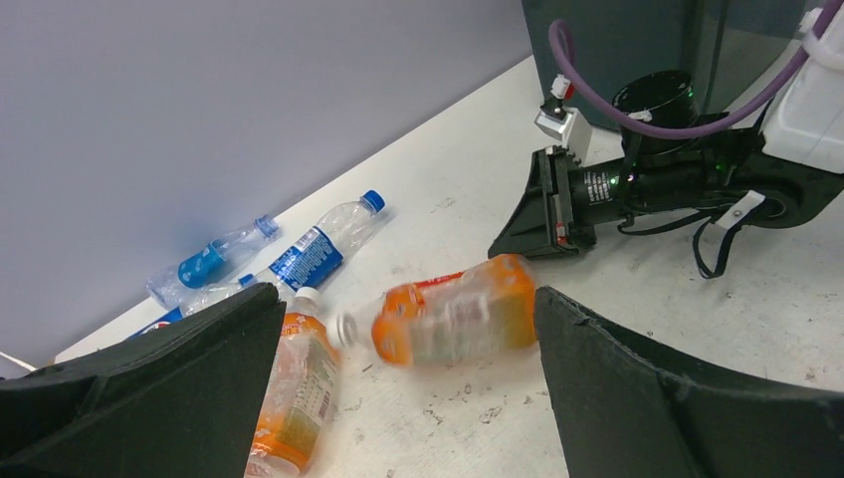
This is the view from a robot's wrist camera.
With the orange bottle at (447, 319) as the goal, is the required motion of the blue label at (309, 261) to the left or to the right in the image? Right.
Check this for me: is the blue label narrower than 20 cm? Yes.
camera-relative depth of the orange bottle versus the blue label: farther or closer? Closer.
